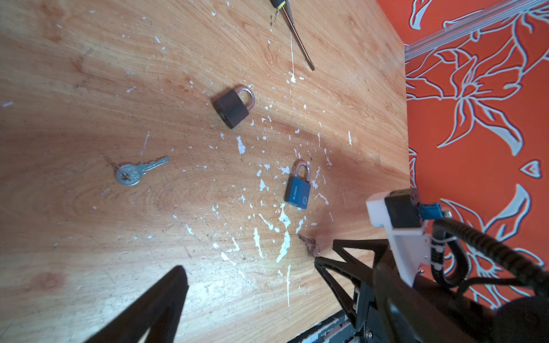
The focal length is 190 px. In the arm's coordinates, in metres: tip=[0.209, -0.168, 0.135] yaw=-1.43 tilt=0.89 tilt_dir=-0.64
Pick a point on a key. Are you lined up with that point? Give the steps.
Key: at (130, 172)
Where the gripper would land if it went straight down: (192, 233)
Offset right in the image ≈ -0.052 m
Offset up in the image ≈ 0.054 m
Image right, in the arm's axes = (cos(yaw), sin(yaw)) = (cos(-1.43), sin(-1.43)) = (0.140, -0.990)
Image up, in the arm's axes = (-sin(yaw), cos(yaw)) = (0.990, 0.140)
Move = offset right × image right + offset up × image up = -0.052 × (0.140, -0.990) + 0.054 × (0.990, 0.140) = (0.046, 0.059) m
Target = tip + move = (0.209, -0.168) + (0.046, 0.059) = (0.255, -0.109) m
Length of the move = √(0.046² + 0.059²) = 0.075 m
Lined up (within 0.02 m)? 0.075 ≥ 0.02, so no
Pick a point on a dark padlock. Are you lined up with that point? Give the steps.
Dark padlock: at (229, 106)
Where the gripper would land if it went straight down: (192, 233)
Offset right in the image ≈ 0.029 m
Offset up in the image ≈ 0.124 m
Image right, in the arm's axes = (cos(yaw), sin(yaw)) = (cos(-1.43), sin(-1.43)) = (0.140, -0.990)
Image up, in the arm's axes = (-sin(yaw), cos(yaw)) = (0.990, 0.140)
Move = offset right × image right + offset up × image up = 0.029 × (0.140, -0.990) + 0.124 × (0.990, 0.140) = (0.127, -0.011) m
Target = tip + move = (0.209, -0.168) + (0.127, -0.011) = (0.336, -0.179) m
Length of the move = √(0.127² + (-0.011)²) = 0.127 m
Lined up (within 0.02 m)? 0.127 ≥ 0.02, so no
